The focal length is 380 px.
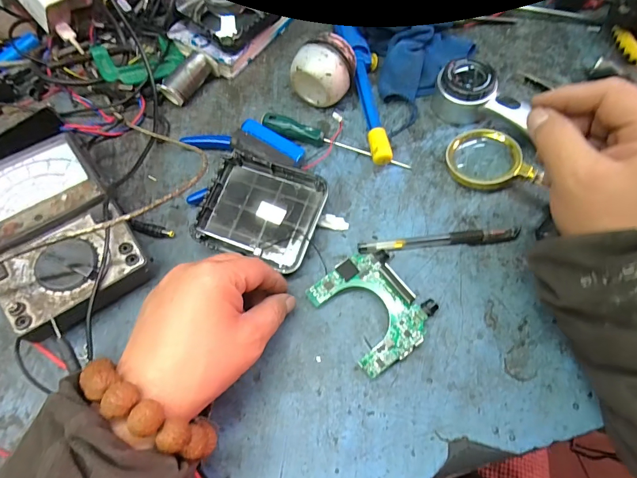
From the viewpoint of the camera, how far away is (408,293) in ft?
1.033

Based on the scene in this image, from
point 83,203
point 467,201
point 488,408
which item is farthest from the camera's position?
point 467,201

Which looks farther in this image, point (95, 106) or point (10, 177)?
point (95, 106)

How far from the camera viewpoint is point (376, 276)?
33.2 cm

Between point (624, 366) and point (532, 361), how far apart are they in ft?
0.219

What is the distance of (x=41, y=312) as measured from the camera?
0.986ft

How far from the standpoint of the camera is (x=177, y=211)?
38.6 centimetres

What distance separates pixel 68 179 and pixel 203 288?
214 mm

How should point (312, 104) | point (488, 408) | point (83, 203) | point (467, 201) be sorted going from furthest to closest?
point (312, 104)
point (467, 201)
point (83, 203)
point (488, 408)

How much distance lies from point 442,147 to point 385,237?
0.405 feet

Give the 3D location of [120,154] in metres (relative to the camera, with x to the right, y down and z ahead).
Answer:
(-0.217, -0.092, 0.420)

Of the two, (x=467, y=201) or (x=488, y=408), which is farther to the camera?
(x=467, y=201)

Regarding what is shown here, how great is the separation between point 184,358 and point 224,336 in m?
0.027

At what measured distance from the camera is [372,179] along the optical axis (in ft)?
1.273

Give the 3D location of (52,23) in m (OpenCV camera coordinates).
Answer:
(-0.294, -0.239, 0.426)

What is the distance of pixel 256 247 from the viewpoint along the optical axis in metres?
0.355

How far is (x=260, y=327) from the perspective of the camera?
0.883 feet

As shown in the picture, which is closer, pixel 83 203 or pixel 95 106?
pixel 83 203

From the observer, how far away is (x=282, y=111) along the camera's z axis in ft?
1.429

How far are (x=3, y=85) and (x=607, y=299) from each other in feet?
2.018

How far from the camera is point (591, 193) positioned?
23.6 cm

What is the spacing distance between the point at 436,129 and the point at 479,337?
0.221 m

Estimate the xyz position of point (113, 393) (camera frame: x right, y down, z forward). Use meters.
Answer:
(-0.112, 0.084, 0.209)
